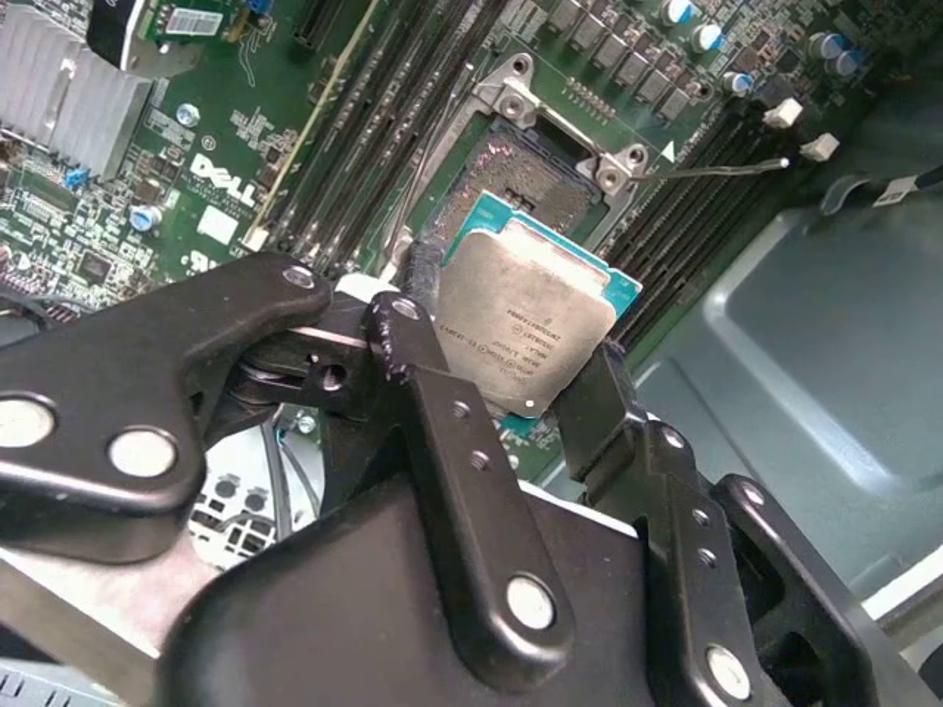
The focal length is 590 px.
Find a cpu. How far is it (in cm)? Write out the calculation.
Location: (523, 310)
Edge pixels: (442, 266), (585, 361)
Size in the image = √((585 − 442)² + (361 − 266)²) = 172 px
Real size ≈ 4.3 cm
Distance from the camera = focal length × real size / size in the image = 590 × 4.3 / 172 = 14.8 cm
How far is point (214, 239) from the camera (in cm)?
23.9
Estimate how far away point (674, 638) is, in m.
0.07
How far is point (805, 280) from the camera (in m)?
0.21
